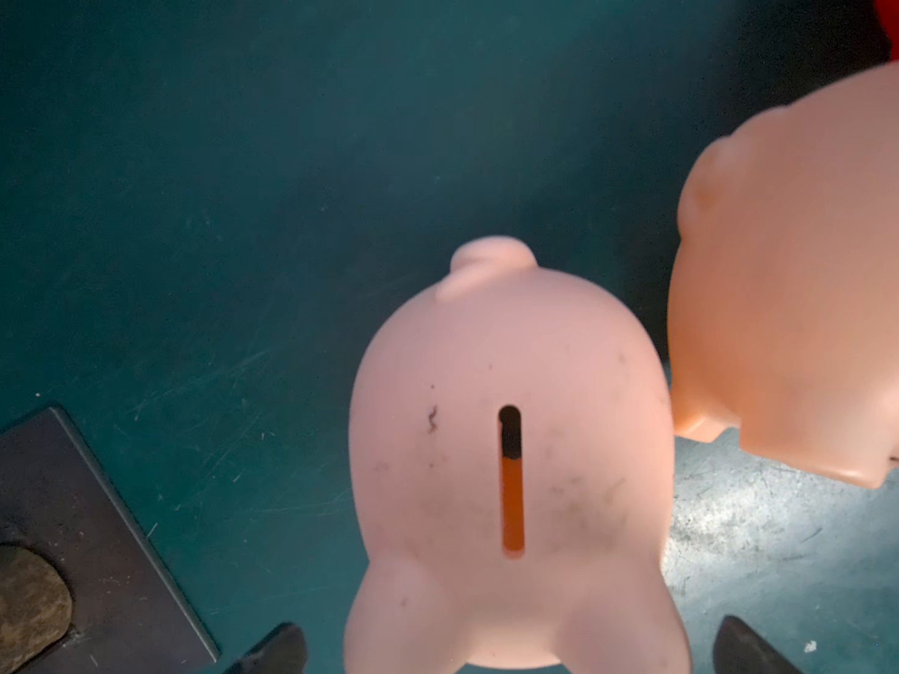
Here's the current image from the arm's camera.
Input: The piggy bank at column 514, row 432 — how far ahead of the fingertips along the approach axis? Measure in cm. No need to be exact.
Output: 2 centimetres
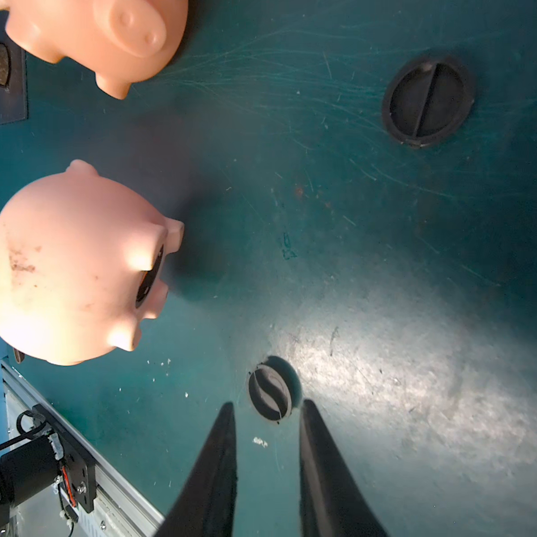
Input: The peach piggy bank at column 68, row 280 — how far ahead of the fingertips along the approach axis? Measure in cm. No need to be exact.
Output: 7 centimetres
